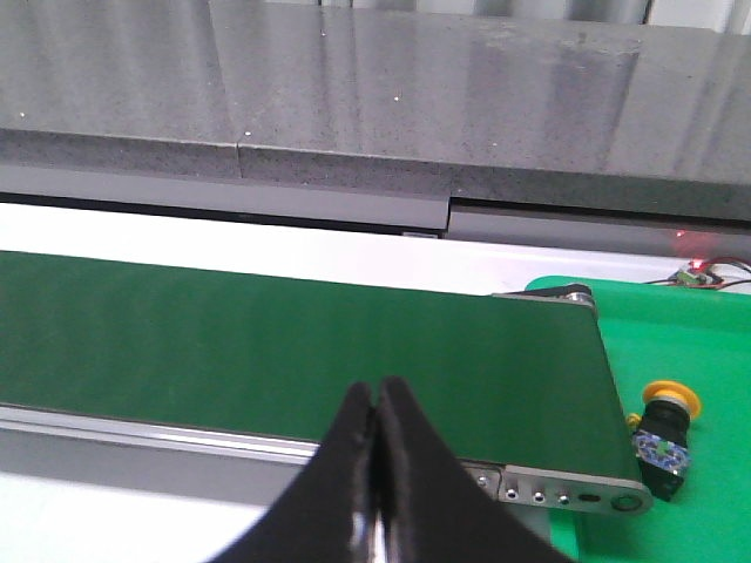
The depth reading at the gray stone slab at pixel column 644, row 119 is 26.5 inches.
